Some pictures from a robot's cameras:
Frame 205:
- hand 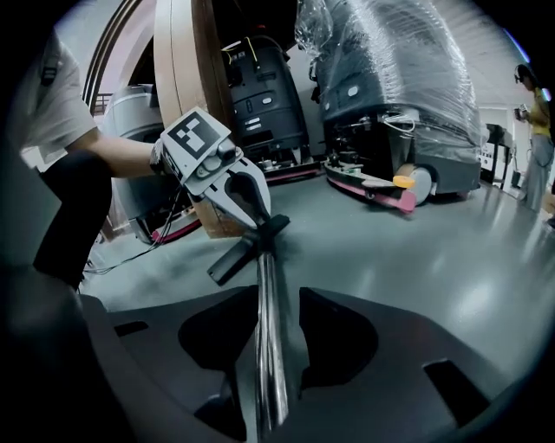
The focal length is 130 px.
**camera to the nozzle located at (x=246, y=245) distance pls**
~29.1 centimeters

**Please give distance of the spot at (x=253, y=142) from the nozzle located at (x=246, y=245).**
~76.1 centimeters

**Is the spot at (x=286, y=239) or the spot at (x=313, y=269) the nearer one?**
The spot at (x=313, y=269)

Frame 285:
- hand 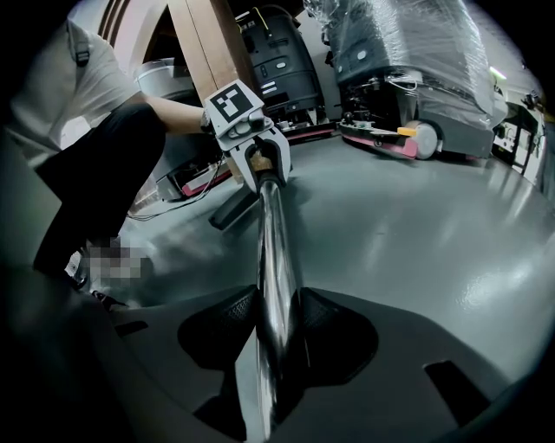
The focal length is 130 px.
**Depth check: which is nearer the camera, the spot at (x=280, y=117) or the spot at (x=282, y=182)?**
The spot at (x=282, y=182)

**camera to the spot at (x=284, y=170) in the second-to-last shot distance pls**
~77.2 centimeters

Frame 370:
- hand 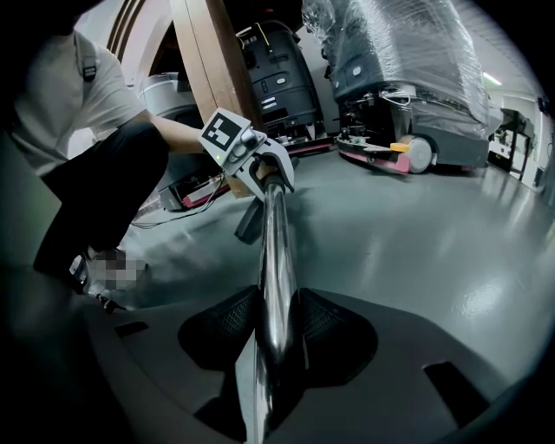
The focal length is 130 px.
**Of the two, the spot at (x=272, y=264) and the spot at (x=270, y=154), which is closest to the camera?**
The spot at (x=272, y=264)

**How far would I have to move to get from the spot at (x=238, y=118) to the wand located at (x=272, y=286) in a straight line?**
~24.4 centimeters

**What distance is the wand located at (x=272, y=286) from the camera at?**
~9.8 centimeters

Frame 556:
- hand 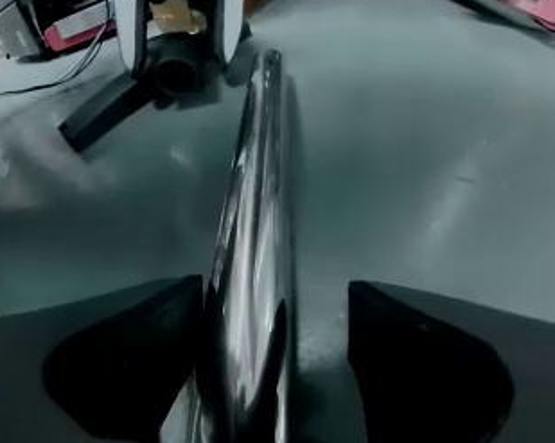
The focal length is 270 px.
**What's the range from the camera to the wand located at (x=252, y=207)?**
~11.7 centimeters

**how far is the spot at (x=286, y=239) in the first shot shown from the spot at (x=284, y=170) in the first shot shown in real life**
~57.1 centimeters

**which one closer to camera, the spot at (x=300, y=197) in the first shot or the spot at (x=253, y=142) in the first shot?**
The spot at (x=300, y=197) in the first shot

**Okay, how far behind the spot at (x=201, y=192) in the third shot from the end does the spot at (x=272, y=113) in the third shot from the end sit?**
~17.0 centimeters

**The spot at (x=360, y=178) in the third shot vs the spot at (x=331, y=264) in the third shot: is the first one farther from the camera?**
Yes

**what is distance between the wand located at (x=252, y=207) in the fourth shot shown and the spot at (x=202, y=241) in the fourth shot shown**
~4.8 centimeters

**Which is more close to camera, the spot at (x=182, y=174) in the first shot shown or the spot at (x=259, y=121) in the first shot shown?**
The spot at (x=182, y=174) in the first shot shown

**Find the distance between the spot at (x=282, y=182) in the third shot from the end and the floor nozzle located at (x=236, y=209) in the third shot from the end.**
~9.7 centimeters

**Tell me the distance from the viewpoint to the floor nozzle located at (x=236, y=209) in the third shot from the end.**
~23.3 centimeters

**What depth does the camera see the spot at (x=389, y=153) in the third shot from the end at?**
~38.8 centimeters

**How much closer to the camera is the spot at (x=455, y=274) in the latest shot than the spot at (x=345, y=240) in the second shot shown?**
6.1 centimeters

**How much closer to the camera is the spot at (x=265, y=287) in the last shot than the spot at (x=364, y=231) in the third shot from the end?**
7.7 centimeters

